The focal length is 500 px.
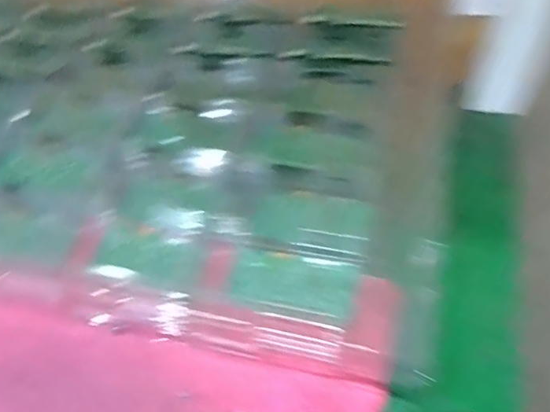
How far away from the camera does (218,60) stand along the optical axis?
1.809 feet

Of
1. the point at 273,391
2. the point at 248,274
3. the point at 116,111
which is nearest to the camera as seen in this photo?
the point at 273,391

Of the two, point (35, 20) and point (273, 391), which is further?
point (35, 20)

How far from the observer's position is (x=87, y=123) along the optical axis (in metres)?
0.489

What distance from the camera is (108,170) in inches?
17.84

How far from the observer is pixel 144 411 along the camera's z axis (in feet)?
1.030

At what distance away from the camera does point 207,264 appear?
0.379 m

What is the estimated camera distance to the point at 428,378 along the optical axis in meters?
0.313

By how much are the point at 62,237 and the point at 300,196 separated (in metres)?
0.201

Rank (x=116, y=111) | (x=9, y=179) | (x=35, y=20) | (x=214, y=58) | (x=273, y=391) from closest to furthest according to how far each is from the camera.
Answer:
1. (x=273, y=391)
2. (x=9, y=179)
3. (x=116, y=111)
4. (x=214, y=58)
5. (x=35, y=20)

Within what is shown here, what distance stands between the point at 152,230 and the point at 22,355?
0.447 ft

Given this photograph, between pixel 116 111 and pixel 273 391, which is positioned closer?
pixel 273 391

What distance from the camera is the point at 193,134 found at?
0.479m

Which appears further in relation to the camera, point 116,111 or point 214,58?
point 214,58

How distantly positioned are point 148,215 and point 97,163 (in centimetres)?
8.9

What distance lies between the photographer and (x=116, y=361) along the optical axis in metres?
0.337

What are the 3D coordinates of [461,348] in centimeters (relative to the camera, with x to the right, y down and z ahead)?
(11.9, 9.4, 33.1)

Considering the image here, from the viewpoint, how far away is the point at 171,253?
0.386m

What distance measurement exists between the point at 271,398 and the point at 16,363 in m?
0.187

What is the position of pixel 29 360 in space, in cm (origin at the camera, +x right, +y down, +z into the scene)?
(-17.9, 11.2, 33.8)

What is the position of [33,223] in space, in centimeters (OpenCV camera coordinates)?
(-20.9, 1.6, 41.2)

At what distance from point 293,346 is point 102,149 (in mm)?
272

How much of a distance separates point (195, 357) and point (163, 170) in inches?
7.30
